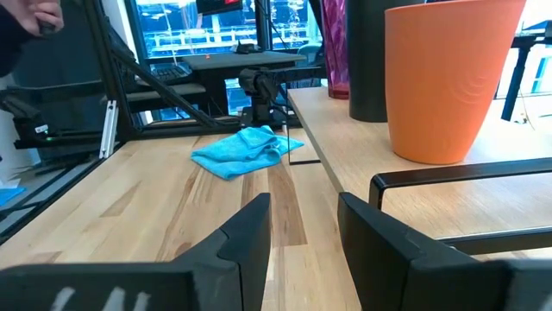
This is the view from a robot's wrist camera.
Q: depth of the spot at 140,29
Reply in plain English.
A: Looks like 319.0 cm.
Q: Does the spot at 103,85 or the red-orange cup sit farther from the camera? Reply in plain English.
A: It would be the spot at 103,85.
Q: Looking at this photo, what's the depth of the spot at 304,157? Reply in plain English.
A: The spot at 304,157 sits about 58.2 cm away.
